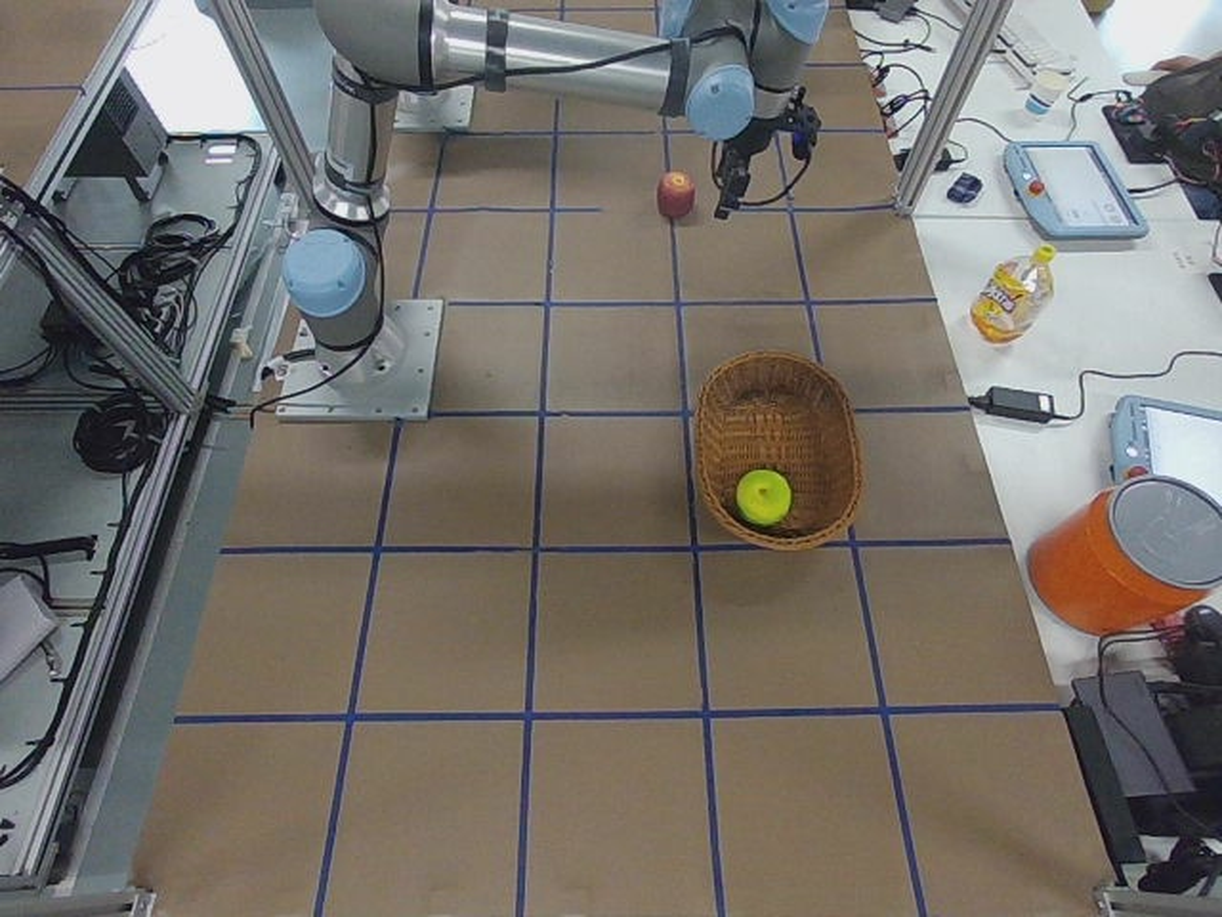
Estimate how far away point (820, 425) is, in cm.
114.1
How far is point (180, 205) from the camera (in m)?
2.374
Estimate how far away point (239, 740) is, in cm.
93.2
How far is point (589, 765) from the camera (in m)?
0.916
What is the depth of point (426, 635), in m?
1.002
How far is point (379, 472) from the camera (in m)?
1.130
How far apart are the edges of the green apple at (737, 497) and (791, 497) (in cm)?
7.6
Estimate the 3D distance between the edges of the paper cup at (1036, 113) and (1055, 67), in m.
0.116
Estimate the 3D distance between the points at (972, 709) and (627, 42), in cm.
93.2
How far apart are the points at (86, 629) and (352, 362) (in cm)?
112.6
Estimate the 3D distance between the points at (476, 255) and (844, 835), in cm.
112.2
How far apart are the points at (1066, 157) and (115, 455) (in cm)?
249.4
